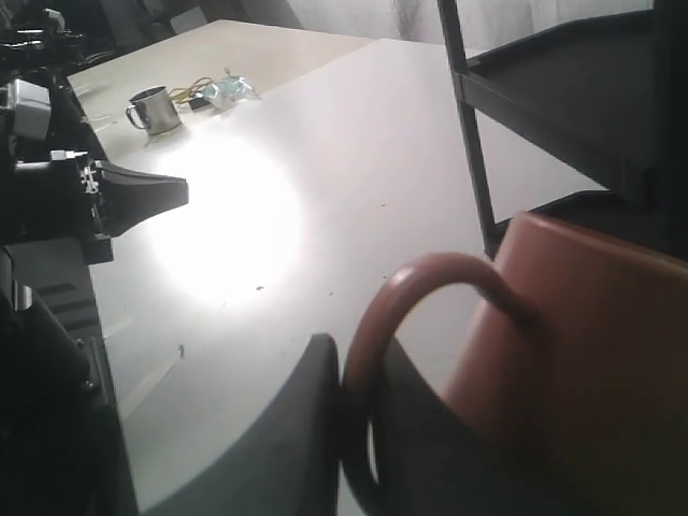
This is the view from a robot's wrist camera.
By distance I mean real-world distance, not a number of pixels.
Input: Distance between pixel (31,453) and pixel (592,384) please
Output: The distance of pixel (31,453) from pixel (592,384) is about 47.9 centimetres.
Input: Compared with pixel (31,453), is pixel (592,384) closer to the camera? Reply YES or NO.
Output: YES
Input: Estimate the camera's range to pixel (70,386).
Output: Pixel (70,386) lies at roughly 47.5 centimetres from the camera.
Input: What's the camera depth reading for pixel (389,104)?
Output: The camera depth at pixel (389,104) is 95.7 centimetres.
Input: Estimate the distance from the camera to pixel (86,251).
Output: The estimated depth of pixel (86,251) from the camera is 41.5 centimetres.
